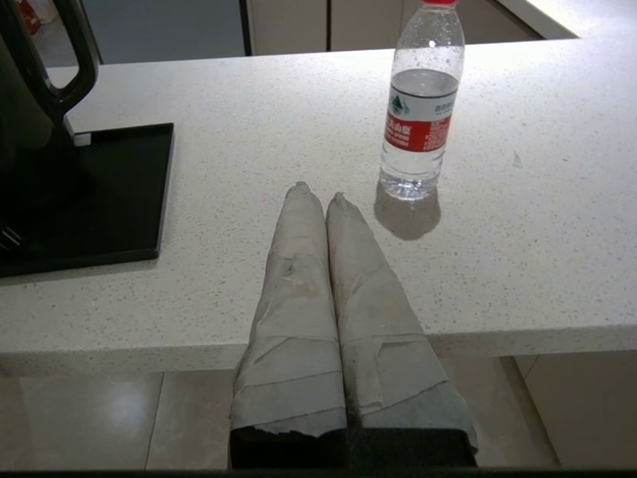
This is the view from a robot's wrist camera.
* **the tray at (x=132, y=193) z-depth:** 47.8 cm.
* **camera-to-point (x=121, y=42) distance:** 167.4 cm.
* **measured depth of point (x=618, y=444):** 85.5 cm.
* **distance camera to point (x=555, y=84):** 65.3 cm.
